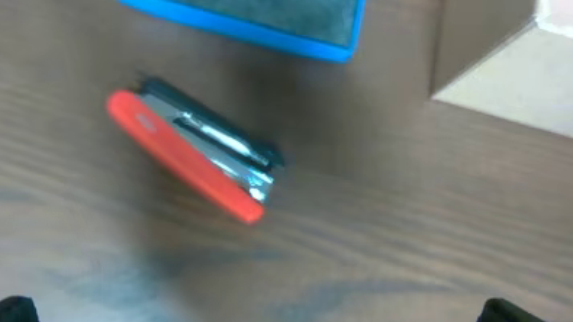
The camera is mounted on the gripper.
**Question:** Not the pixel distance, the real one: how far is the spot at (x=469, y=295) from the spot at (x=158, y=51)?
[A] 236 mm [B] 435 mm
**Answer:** A

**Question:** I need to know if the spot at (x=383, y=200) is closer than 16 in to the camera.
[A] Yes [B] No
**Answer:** A

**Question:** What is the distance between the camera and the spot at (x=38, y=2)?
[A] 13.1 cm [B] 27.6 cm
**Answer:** B

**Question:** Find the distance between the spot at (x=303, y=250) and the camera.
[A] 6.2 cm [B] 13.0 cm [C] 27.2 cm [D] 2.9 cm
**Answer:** C

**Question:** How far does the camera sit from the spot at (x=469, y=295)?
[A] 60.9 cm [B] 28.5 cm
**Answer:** B

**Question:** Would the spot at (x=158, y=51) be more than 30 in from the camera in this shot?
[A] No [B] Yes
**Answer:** A

